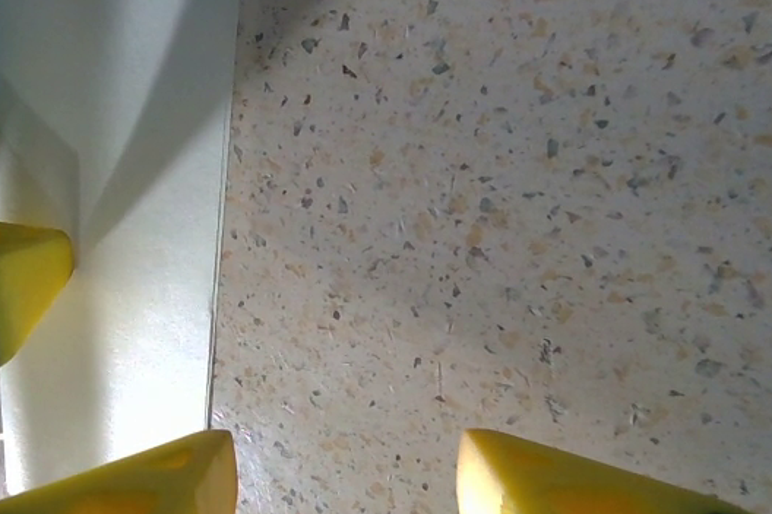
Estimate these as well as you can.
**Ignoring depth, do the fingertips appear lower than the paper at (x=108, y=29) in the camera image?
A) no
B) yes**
B)

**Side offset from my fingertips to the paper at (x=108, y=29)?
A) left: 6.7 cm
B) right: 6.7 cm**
A)

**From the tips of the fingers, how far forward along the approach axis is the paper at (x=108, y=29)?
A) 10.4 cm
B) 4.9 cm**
A)

